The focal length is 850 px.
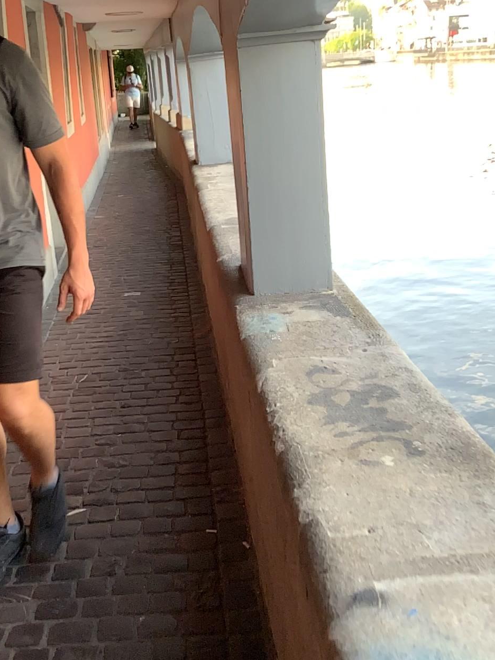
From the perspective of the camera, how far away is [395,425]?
184 cm

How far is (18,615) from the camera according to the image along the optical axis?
7.40ft

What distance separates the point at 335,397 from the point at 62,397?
1942 millimetres

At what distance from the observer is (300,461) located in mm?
1715

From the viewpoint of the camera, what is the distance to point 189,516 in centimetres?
270

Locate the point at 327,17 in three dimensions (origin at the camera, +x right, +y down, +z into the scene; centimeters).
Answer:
(24, -92, 246)

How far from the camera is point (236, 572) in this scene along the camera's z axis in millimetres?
2411

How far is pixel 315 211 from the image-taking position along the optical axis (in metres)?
2.80

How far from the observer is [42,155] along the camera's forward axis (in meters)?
2.20

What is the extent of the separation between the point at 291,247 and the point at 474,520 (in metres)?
1.48

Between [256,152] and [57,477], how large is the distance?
1309 mm

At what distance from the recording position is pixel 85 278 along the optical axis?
223 cm

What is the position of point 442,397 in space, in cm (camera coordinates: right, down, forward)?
(46, 16, 202)

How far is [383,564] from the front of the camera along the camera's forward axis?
1.35m

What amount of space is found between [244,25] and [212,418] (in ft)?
5.01

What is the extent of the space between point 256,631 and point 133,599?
35cm

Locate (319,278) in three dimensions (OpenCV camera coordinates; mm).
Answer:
(243, -173, 2864)
